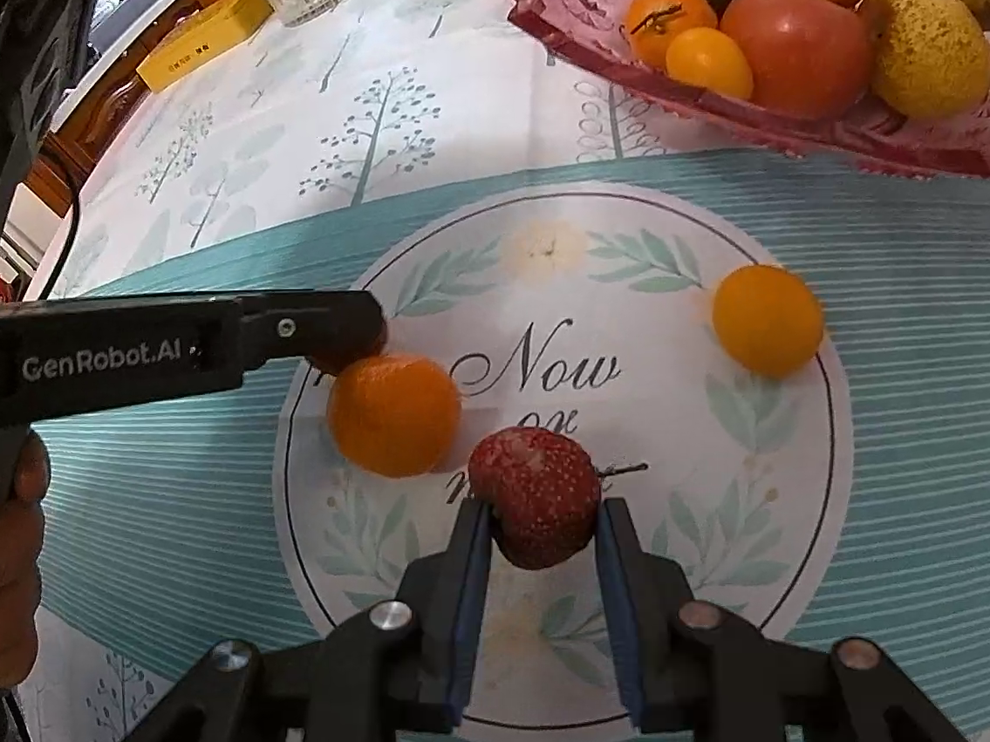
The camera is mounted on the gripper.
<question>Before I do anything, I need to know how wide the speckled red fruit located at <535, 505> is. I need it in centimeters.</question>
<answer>About 2.5 cm.</answer>
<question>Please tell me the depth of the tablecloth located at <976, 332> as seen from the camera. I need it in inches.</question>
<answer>About 5.7 in.</answer>
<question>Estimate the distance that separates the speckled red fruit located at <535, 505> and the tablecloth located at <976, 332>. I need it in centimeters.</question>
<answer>About 16.8 cm.</answer>
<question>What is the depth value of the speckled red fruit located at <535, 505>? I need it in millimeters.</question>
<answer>About 110 mm.</answer>
